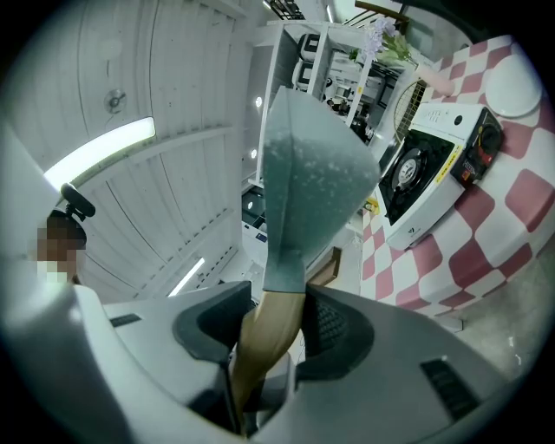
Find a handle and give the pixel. (268, 321)
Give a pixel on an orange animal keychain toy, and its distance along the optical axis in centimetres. Not in view
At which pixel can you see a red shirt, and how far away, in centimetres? No red shirt in view
